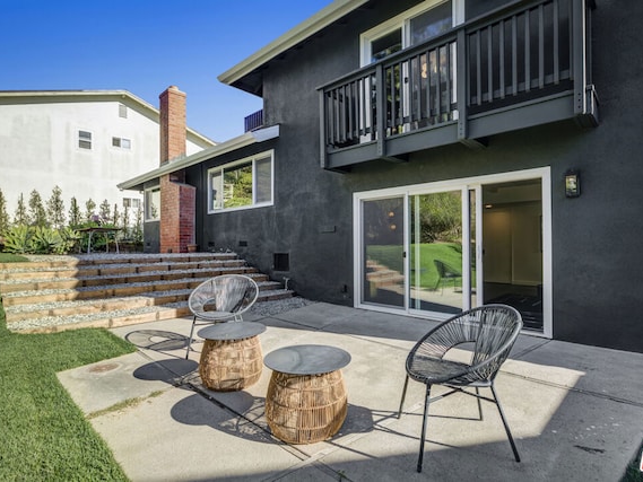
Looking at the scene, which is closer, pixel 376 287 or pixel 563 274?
pixel 563 274

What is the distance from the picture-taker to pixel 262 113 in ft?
31.1

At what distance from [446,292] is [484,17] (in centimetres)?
363

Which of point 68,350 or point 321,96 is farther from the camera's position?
point 321,96

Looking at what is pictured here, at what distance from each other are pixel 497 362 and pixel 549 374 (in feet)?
5.50

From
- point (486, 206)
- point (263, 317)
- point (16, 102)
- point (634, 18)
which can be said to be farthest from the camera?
point (16, 102)

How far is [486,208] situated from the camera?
32.6 ft

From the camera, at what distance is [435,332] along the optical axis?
2.69m

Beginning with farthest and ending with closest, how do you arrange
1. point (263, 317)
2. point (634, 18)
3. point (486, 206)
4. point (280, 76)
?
point (486, 206)
point (280, 76)
point (263, 317)
point (634, 18)

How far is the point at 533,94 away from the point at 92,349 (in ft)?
20.4

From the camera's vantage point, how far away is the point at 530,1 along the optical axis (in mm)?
3898

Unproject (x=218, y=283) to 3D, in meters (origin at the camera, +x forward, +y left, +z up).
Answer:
(4.85, 1.37, -0.58)

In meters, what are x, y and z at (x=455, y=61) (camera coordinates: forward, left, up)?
(4.55, -1.74, 2.32)

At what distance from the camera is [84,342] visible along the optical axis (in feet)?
14.4

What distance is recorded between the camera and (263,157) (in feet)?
27.7

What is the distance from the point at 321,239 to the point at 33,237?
7.50m

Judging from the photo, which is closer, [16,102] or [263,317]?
[263,317]

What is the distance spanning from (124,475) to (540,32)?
5233mm

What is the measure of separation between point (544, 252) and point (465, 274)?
3.48ft

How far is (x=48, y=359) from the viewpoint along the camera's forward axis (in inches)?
148

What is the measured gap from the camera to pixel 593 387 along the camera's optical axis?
115 inches

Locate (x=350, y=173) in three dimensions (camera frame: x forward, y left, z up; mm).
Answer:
(6458, -540, 1230)

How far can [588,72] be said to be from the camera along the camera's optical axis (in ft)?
12.7
